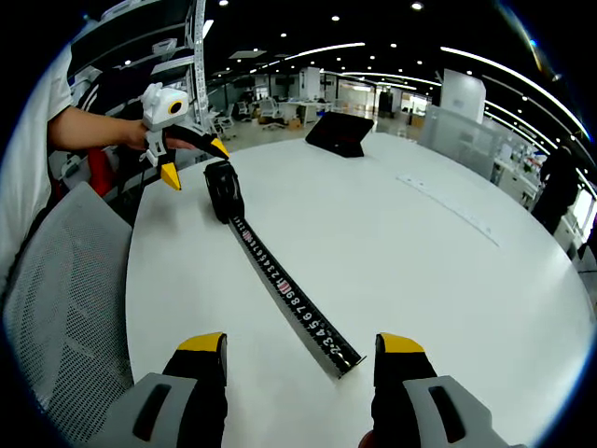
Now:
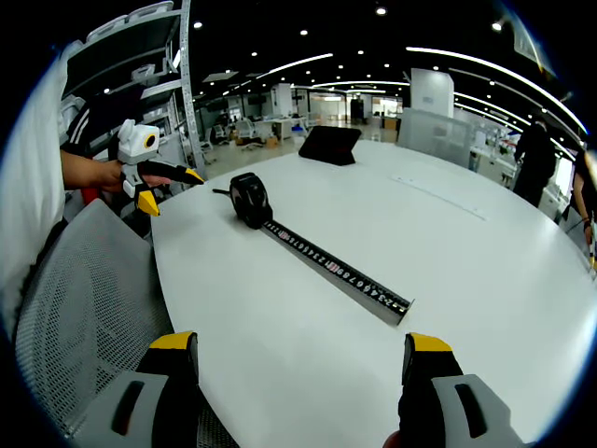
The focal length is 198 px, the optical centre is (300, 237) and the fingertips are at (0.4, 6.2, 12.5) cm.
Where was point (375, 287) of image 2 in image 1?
[324, 325]
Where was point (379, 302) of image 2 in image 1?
[321, 347]
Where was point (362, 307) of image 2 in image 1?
[304, 346]
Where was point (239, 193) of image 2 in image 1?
[209, 183]
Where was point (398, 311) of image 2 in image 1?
[343, 363]
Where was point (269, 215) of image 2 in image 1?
[240, 209]
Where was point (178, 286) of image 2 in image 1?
[141, 277]
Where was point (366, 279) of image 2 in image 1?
[316, 312]
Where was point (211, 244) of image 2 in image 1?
[180, 234]
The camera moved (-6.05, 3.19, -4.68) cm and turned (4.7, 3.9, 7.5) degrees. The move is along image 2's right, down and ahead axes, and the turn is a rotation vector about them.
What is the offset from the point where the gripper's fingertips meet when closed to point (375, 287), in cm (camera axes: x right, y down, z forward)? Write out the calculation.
In image 1: (324, 325)
Lens distortion: small
Without the rotation = (324, 325) rotated by (-4.7, -3.9, -7.5) degrees = (324, 341)
Parallax in y = 341 - 287 = 54 px
Pixels from centre = 341 - 237 = 104 px
Depth = (focal length × move down - pixels from centre × move ahead) / parallax = (198 × 3.19 - 104 × (-4.68)) / 54 = (631.62 - (-486.72)) / 54 = 1118.34 / 54 = 20.7 cm
Right of the camera ≈ 8.4 cm
Down from the camera ≈ 5.6 cm
From the fingertips = (right, down, depth) - fingertips = (8.4, 5.6, 20.7) - (0.4, 6.2, 12.5) = (8.0, -0.6, 8.2) cm
Between the fingers? no
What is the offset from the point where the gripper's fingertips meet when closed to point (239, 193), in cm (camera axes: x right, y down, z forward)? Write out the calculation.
In image 1: (209, 183)
Lens distortion: too large to triangulate
Estimated depth ≈ 31.1 cm
Right of the camera ≈ -10.2 cm
Down from the camera ≈ -7.3 cm
From the fingertips = (right, down, depth) - fingertips = (-10.2, -7.3, 31.1) - (0.4, 6.2, 12.5) = (-10.6, -13.5, 18.6) cm
Between the fingers? no
